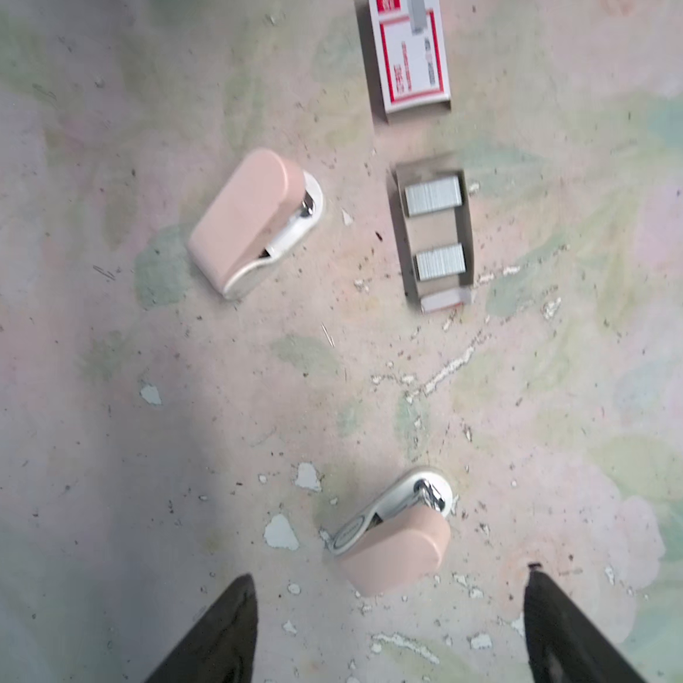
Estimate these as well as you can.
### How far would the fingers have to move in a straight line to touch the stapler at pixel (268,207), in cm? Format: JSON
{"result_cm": 13.4}

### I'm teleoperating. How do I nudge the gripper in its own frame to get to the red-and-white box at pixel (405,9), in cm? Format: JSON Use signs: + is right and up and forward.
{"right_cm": 1.0, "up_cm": 13.9, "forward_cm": 15.6}

